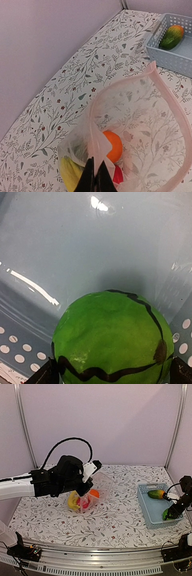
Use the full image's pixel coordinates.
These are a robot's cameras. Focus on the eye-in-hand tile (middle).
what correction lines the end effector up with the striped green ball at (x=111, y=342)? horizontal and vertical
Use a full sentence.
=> In the plane perpendicular to the gripper's axis, the tool must move to align with the striped green ball at (x=111, y=342) by 0.1in left and 1.2in up.
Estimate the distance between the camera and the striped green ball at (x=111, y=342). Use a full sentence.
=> The camera is separated from the striped green ball at (x=111, y=342) by 2.9in.
